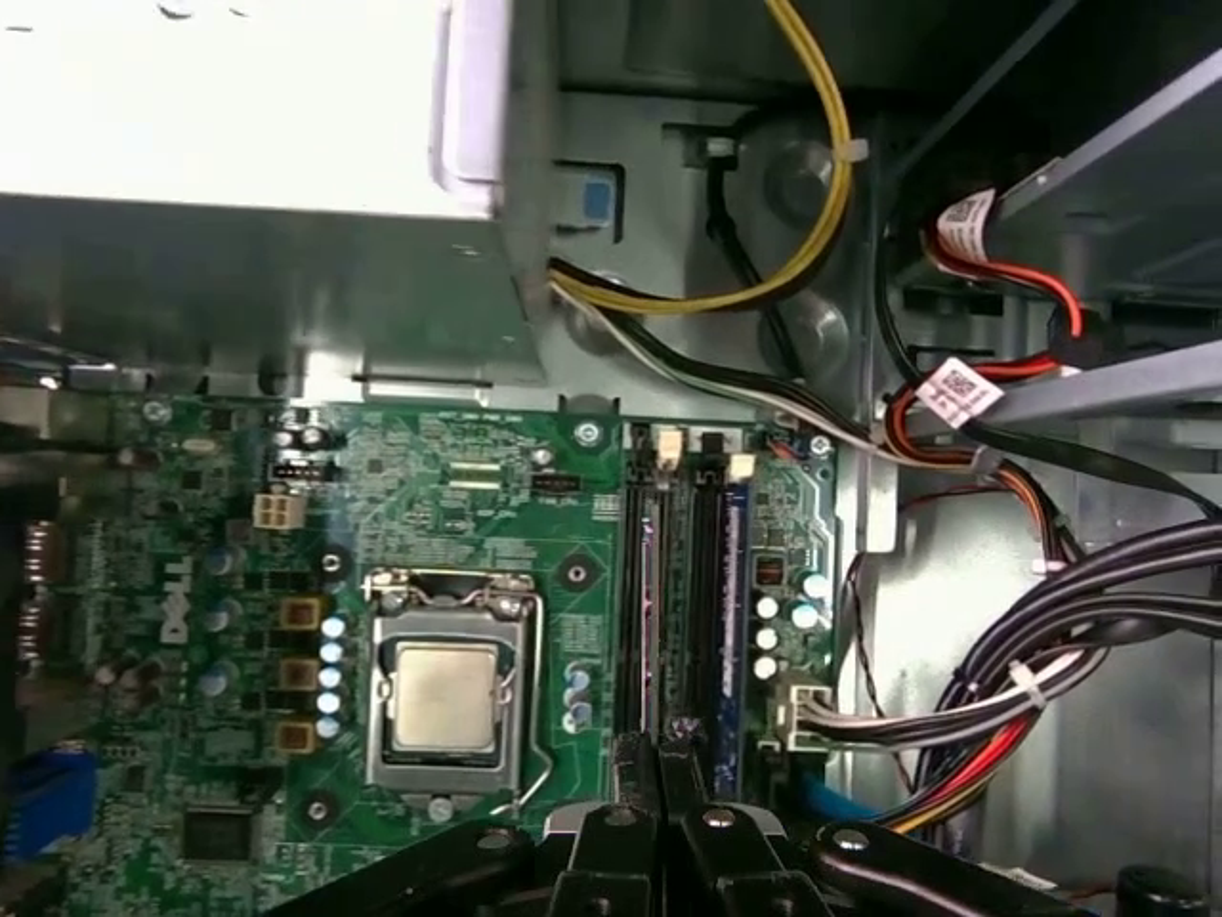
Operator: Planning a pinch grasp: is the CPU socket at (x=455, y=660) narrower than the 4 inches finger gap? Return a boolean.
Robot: True
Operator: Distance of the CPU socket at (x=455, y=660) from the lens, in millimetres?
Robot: 226 millimetres
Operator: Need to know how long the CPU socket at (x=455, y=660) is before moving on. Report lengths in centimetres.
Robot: 6.6 centimetres
